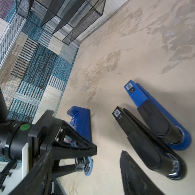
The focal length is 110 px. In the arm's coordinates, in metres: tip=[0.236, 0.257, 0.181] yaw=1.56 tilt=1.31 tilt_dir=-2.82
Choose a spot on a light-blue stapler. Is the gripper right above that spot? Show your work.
Light-blue stapler: pixel (88, 166)
Going straight down, the gripper lands at: (148, 169)
Offset right in the picture ≈ -0.071 m
Offset up in the picture ≈ 0.008 m
Picture right, in the arm's axes = (cos(yaw), sin(yaw)) = (cos(1.56), sin(1.56)) = (0.011, 1.000)
Picture up, in the arm's axes = (-sin(yaw), cos(yaw)) = (-1.000, 0.011)
Move = offset right × picture right + offset up × picture up = -0.071 × (0.011, 1.000) + 0.008 × (-1.000, 0.011) = (-0.009, -0.071) m
Goal = tip + move = (0.236, 0.257) + (-0.009, -0.071) = (0.227, 0.186) m
Distance to move = √((-0.009)² + (-0.071)²) = 0.072 m
Lined up (within 0.02 m)? 0.072 ≥ 0.02, so no
